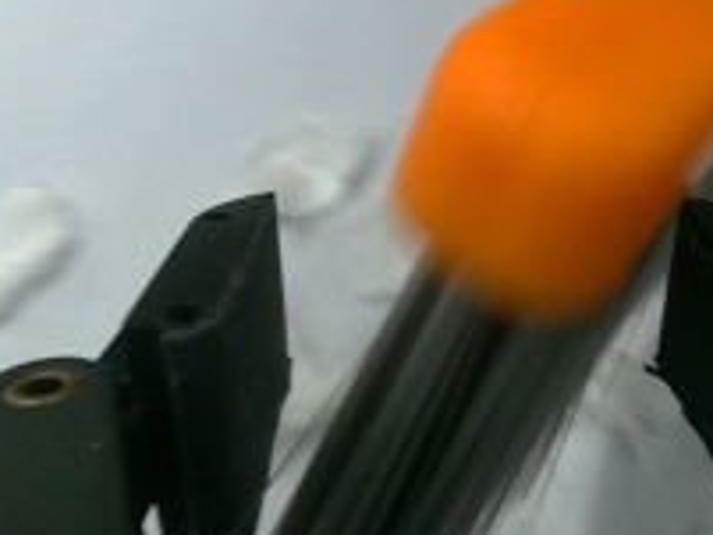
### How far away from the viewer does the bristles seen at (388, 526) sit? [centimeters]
Somewhere near 9.9 cm.

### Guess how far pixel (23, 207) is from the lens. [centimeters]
Pixel (23, 207) sits about 29.7 cm away.

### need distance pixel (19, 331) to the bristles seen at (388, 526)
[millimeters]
Estimated: 207 mm.

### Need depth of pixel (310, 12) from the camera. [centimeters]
Pixel (310, 12) sits about 32.2 cm away.

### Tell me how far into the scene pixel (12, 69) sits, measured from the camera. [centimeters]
That's 35.4 cm.

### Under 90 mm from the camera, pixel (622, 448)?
nope

